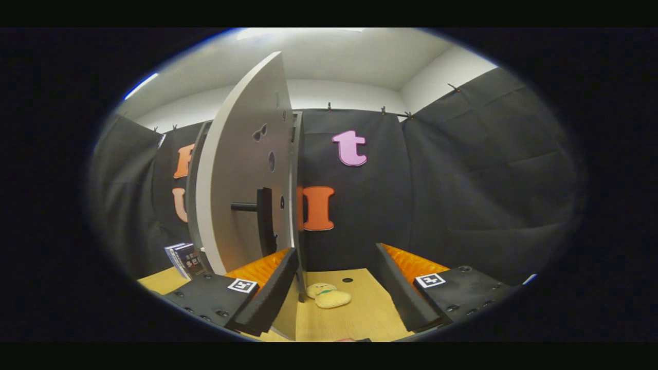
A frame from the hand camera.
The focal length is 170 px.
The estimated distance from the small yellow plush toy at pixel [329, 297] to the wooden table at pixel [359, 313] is 5.9 in.
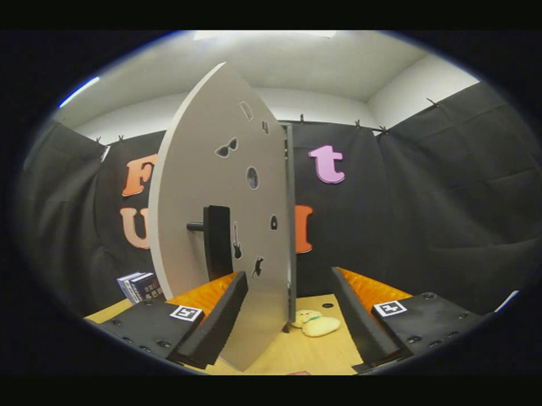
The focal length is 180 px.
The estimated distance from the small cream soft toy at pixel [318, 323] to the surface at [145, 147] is 59.4 in.
